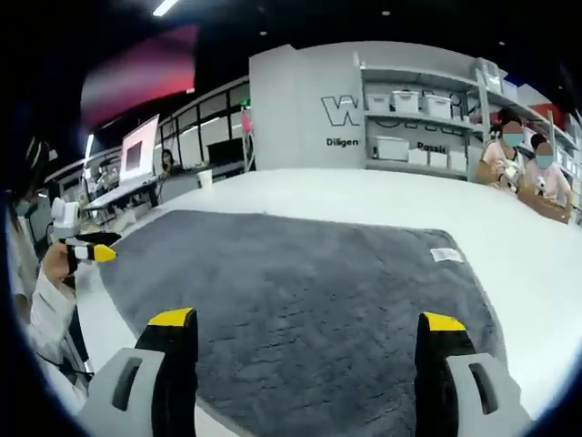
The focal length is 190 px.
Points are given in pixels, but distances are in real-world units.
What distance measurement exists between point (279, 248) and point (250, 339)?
153mm

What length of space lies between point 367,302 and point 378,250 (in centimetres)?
9.9

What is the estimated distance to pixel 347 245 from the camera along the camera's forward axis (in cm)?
27.3

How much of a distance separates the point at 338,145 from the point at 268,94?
1.365 metres

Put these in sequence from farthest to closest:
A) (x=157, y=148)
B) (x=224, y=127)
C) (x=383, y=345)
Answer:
(x=157, y=148), (x=224, y=127), (x=383, y=345)

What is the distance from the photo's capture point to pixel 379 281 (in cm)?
19.5

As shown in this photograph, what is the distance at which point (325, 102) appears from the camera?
2332 mm

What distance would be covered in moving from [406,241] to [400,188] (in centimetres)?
39.4

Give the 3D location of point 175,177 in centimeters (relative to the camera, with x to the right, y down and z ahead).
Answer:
(-172.5, -68.5, 217.7)

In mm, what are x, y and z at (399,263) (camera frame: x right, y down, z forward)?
(125, 47, 219)

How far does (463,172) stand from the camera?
5.210 ft

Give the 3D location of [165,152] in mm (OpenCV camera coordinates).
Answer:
(-2405, -1312, 2580)

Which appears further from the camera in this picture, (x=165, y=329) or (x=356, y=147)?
(x=356, y=147)

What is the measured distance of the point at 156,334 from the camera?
6.5cm

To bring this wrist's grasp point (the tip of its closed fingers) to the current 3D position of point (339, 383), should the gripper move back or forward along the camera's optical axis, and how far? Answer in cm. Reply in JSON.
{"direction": "back", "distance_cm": 2.9}

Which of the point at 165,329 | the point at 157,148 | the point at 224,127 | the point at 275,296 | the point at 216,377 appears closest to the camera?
the point at 165,329

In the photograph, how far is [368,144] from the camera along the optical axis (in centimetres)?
234.6

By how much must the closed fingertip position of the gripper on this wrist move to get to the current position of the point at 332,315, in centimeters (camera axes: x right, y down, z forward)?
(1.7, 2.6, 3.4)

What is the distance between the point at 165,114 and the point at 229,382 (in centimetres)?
631.7

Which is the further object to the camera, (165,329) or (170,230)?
(170,230)

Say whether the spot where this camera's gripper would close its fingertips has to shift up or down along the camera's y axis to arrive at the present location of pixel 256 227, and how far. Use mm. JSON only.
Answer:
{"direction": "up", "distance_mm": 55}

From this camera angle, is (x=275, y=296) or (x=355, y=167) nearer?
(x=275, y=296)

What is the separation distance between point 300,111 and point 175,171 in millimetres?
2146

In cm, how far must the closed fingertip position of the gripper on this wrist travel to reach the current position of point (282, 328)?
5.0

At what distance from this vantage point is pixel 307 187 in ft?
2.165

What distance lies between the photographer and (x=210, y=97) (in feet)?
10.860

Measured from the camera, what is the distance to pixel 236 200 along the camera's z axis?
566 mm
